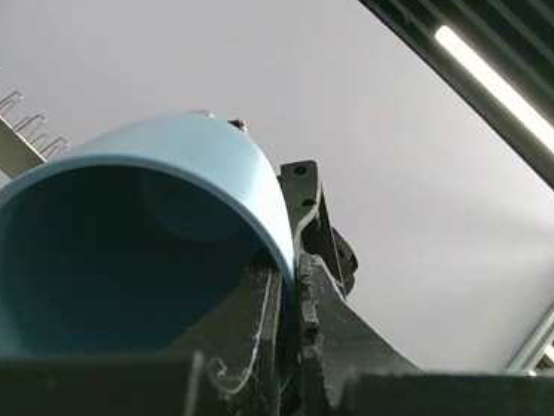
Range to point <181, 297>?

17.8 centimetres, roughly.

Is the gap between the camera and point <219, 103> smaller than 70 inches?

yes

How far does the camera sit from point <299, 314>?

I'd estimate 12.0 centimetres.

